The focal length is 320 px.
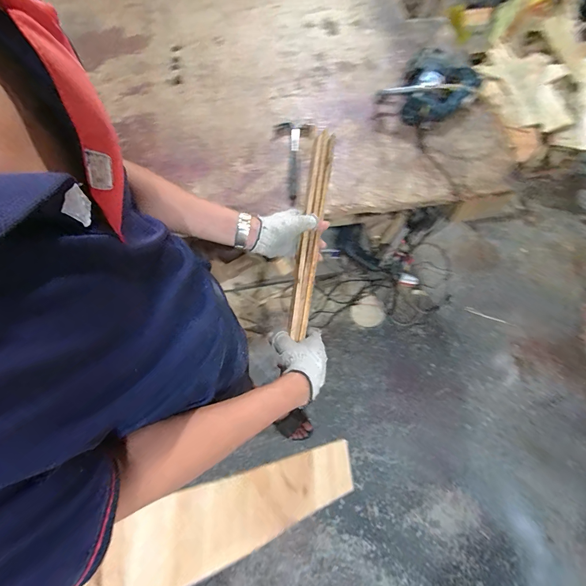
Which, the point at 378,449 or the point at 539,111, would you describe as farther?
the point at 539,111

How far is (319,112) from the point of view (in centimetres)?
86.7

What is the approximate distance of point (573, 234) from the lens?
1523mm

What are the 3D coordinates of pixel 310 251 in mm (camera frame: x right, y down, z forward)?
(31, -74, 576)

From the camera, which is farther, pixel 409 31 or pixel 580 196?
pixel 580 196

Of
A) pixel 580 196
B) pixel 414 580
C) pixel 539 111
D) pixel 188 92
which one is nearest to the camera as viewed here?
pixel 188 92

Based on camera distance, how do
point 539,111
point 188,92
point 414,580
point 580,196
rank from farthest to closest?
point 580,196
point 539,111
point 414,580
point 188,92

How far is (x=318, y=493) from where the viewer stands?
59.1 centimetres

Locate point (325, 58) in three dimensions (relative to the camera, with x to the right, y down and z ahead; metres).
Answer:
(0.092, -0.668, 0.918)

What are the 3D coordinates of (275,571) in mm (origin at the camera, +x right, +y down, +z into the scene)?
(-61, 957, 1109)

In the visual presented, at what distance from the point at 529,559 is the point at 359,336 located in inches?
37.40

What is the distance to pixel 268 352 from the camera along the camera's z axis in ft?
4.54

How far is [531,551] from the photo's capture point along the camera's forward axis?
1.13 meters

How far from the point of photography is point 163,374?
1.052 ft

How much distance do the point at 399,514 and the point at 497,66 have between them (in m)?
1.97

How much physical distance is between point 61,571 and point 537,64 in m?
2.14

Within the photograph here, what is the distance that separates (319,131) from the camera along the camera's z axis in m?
0.84

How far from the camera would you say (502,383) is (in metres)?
1.32

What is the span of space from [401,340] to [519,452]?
583mm

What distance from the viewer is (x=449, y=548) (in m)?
1.15

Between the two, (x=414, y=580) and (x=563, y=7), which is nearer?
(x=414, y=580)

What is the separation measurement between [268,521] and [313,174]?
58.1 cm

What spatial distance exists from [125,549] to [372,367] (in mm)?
1142
